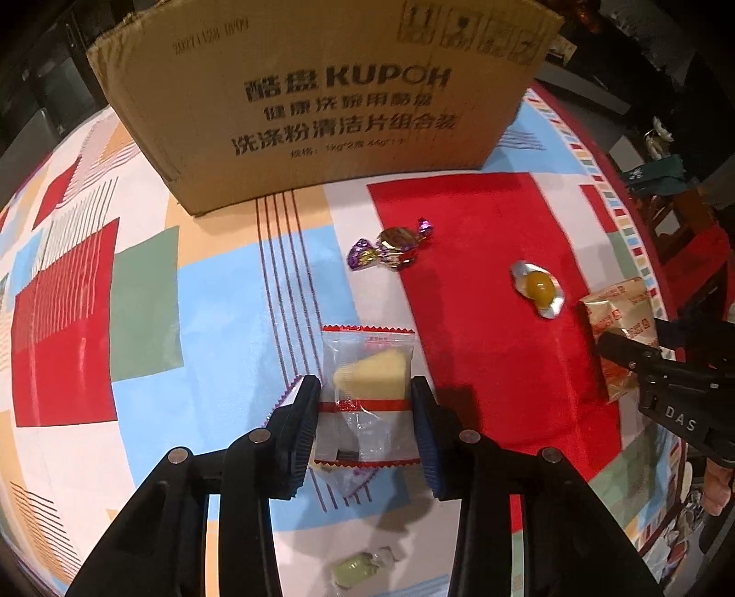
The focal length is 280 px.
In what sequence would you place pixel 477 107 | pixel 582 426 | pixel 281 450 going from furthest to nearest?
pixel 582 426, pixel 477 107, pixel 281 450

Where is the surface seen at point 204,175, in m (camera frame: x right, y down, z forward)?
(-0.096, -0.082, 0.136)

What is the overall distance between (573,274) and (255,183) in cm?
24.5

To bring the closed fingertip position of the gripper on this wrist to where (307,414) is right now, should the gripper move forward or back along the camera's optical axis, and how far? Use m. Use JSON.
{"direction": "back", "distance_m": 0.040}

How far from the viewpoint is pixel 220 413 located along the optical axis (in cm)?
14.1

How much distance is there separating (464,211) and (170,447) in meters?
0.255

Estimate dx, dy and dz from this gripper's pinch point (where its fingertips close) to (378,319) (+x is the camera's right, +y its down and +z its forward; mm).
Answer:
(8, -31, 30)

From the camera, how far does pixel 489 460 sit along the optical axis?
0.063m

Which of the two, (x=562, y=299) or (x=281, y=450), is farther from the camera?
(x=562, y=299)

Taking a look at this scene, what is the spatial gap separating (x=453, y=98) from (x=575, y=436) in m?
0.236

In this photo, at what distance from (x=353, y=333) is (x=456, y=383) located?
0.070 metres

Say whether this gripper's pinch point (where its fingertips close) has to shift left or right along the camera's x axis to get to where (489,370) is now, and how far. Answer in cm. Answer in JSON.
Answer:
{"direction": "right", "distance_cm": 7.6}

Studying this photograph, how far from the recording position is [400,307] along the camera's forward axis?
163mm

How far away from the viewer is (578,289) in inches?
6.95

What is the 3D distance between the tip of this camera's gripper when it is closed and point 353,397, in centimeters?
2.1

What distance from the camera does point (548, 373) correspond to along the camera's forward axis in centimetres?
15.8

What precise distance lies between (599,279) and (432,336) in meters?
0.171

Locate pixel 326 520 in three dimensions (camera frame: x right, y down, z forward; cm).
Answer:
(-2.1, 11.8, 12.8)

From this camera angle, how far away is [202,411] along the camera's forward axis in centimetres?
14.0

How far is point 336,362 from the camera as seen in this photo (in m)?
0.120

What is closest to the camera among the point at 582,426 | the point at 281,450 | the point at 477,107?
the point at 281,450

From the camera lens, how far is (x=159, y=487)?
48mm

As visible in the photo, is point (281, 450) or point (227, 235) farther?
point (227, 235)

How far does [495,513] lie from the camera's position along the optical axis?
0.149 ft

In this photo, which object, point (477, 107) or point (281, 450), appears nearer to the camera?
point (281, 450)

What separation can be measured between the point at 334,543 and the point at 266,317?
0.143 meters

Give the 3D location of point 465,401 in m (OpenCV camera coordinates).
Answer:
(0.058, 0.052, 0.151)
